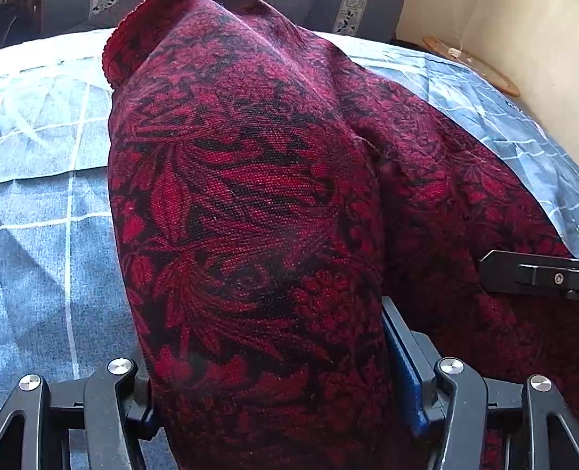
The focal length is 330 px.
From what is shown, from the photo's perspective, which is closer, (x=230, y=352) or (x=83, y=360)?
(x=230, y=352)

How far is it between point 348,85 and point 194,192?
112 mm

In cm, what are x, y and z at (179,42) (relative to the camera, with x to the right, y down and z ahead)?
(-3.9, -6.9, 9.9)

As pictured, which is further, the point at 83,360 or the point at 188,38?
the point at 83,360

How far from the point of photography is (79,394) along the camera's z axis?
0.219 ft

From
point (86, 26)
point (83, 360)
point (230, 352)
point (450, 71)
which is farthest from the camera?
point (86, 26)

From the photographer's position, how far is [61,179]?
21.7 cm

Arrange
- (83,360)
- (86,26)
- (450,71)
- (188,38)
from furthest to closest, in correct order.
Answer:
(86,26) > (450,71) > (83,360) > (188,38)

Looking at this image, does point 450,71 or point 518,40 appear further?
point 518,40

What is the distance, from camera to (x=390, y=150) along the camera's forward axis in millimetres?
141

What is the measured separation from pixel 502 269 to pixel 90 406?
0.563ft

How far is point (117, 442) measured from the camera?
51 millimetres

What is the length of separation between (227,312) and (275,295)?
1.3 cm

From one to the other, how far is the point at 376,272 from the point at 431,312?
0.055 meters

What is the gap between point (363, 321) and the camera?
0.092m

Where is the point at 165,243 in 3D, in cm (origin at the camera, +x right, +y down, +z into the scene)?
(-3.2, 0.2, 8.1)

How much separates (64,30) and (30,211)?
4.061 feet

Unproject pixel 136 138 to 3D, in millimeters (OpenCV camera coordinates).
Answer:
(-45, -28, 86)

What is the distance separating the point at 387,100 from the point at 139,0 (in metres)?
1.280

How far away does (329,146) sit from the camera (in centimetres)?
9.7

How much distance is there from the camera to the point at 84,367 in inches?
5.74

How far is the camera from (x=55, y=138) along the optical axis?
241mm

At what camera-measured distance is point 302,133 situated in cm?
9.3
